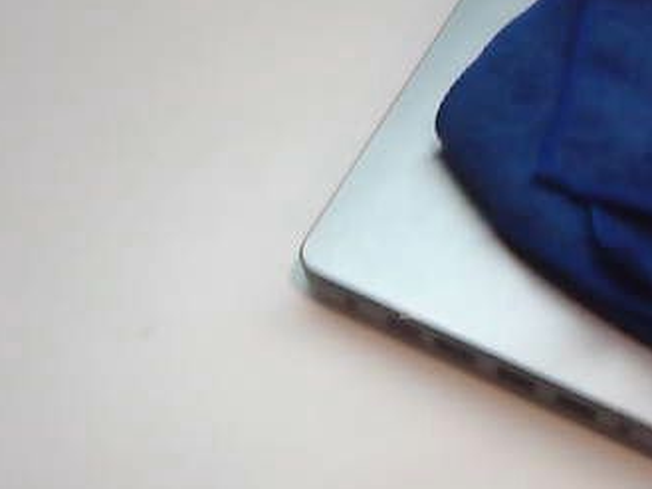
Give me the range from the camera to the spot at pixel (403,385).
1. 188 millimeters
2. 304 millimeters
2
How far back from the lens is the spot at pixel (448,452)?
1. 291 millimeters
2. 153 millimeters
1
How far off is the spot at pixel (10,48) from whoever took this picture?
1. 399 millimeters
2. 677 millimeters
1
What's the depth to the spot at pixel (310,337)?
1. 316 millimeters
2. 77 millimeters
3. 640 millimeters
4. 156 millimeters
1
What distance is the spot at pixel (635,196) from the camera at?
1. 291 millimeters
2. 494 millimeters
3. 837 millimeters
1
